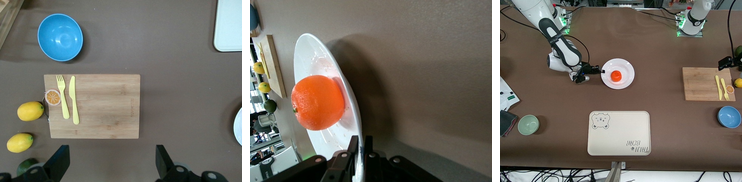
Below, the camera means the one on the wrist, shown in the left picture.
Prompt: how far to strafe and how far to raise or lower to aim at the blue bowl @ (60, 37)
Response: Move the gripper 7.5 inches to the left and 8.4 inches up.

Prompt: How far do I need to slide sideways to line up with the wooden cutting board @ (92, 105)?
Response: 3.8 inches to the left to line up with the wooden cutting board @ (92, 105).

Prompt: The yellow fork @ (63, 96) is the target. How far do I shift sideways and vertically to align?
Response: I'd say 7.6 inches to the left and 0.7 inches up.

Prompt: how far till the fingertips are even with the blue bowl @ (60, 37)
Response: About 12.8 inches.

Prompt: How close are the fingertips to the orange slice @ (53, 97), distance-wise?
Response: approx 16.3 inches

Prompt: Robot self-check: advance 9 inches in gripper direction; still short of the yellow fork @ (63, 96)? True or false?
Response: True

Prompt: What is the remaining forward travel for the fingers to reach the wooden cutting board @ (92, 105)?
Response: Close to 13.9 inches.

